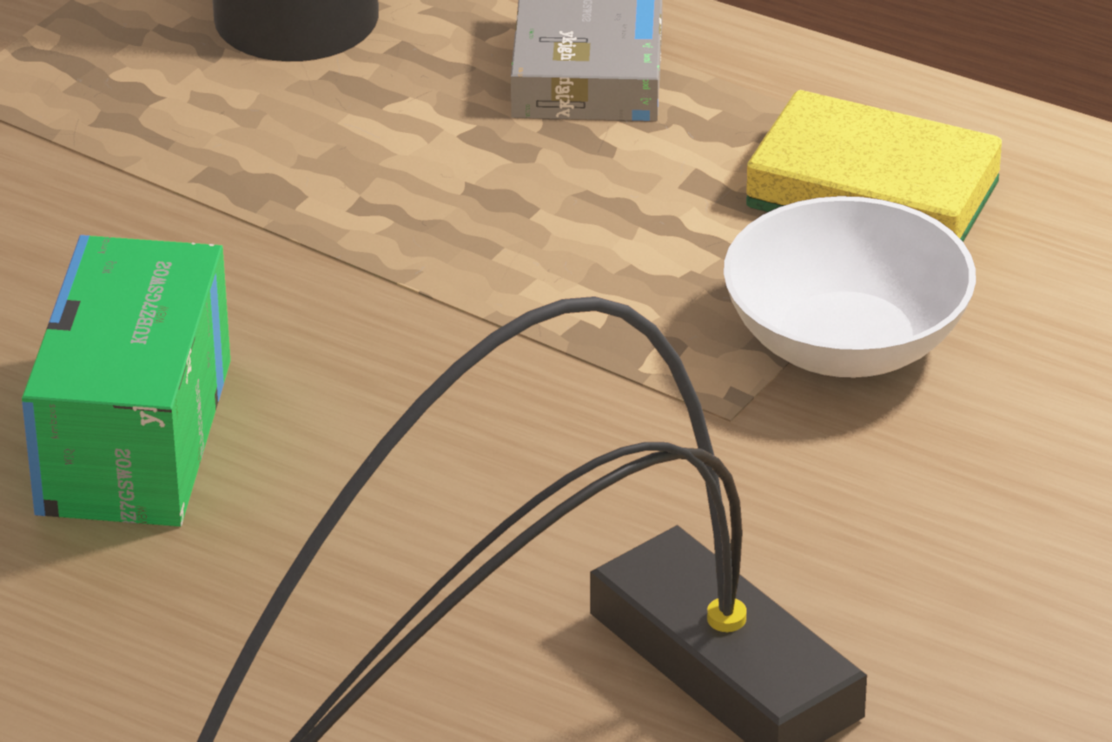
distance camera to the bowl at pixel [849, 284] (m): 2.0
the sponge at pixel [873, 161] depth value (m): 2.1
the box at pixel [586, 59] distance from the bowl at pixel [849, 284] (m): 0.2
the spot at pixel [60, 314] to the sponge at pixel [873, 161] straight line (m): 0.4
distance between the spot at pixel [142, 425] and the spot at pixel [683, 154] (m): 0.4
